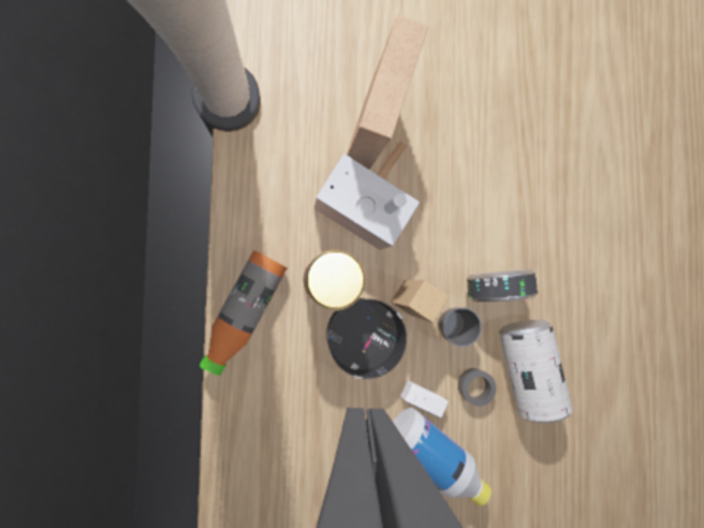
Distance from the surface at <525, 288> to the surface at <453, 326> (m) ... 0.11m
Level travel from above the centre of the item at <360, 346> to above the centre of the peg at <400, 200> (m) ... 0.16m
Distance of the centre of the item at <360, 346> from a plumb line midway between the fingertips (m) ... 0.08m
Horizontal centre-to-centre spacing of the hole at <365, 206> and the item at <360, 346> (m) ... 0.16m
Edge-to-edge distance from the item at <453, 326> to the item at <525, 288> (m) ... 0.01m
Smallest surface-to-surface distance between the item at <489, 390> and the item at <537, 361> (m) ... 0.02m
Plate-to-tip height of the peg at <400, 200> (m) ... 0.05m
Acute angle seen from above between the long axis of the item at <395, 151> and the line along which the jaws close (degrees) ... 57 deg
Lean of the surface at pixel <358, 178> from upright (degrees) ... 90 deg
